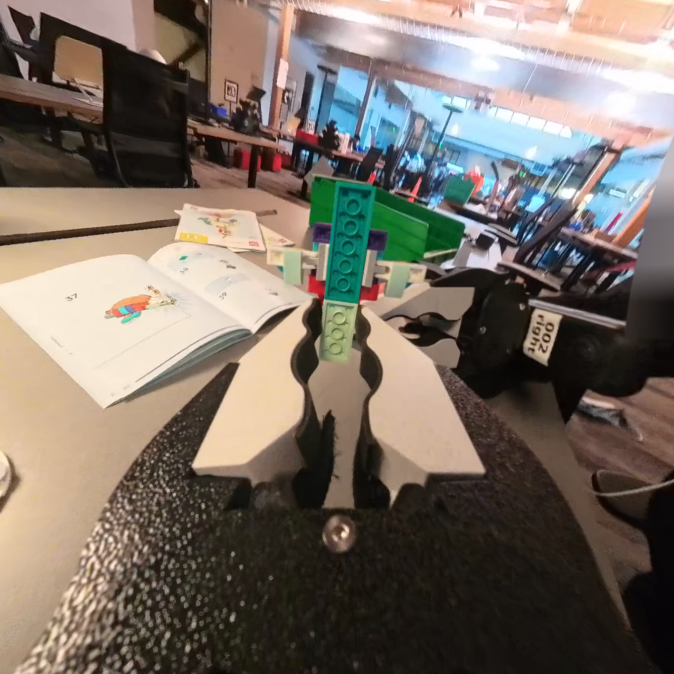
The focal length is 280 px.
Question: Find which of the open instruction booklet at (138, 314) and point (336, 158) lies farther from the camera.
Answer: Point (336, 158).

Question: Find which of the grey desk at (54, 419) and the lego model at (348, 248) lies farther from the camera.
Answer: The grey desk.

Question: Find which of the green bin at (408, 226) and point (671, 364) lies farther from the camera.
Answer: The green bin at (408, 226).

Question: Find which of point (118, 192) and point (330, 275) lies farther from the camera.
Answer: Point (118, 192).

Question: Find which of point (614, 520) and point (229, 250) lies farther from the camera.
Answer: Point (614, 520).

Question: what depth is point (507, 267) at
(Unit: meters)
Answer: About 1.141 m.

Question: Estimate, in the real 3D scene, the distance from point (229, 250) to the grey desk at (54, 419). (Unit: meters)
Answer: About 0.306 m.

